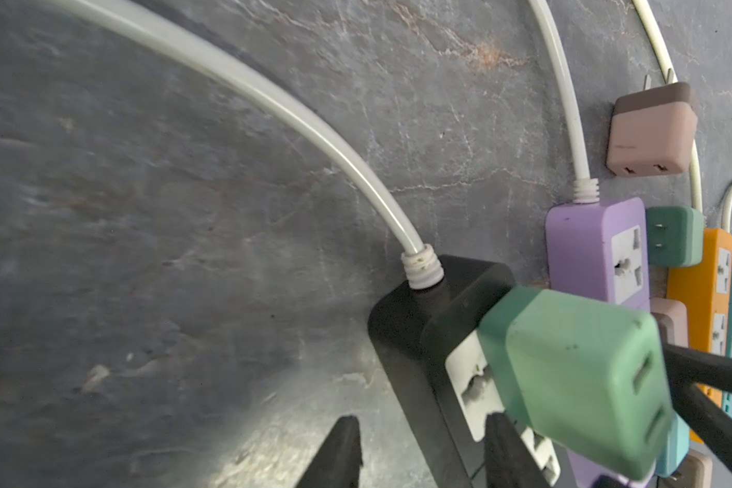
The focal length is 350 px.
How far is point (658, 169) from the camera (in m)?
0.21
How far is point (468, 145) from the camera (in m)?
0.16
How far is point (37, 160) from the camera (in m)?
0.08
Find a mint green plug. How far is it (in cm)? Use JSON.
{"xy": [573, 351], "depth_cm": 8.9}
